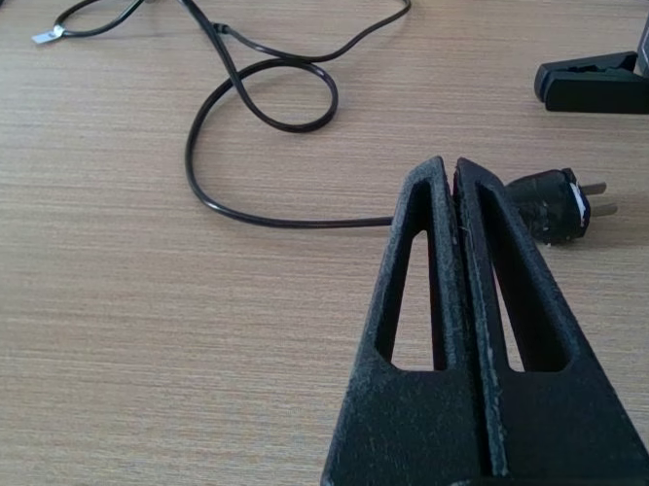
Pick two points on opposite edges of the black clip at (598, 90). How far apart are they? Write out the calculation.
True size ≈ 3.0 cm
Endpoints: (598, 56), (598, 112)
Size in pixels = 112 - 56 = 56 px
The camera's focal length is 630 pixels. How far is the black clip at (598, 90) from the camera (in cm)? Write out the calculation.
Distance = focal length × true size / size in pixels = 630 × 3.0 / 56 = 33.8 cm
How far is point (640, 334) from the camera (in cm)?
24.2
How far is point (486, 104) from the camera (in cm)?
35.0
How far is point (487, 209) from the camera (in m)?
0.112
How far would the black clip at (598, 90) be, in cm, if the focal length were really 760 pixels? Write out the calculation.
Distance = focal length × true size / size in pixels = 760 × 3.0 / 56 = 40.7 cm
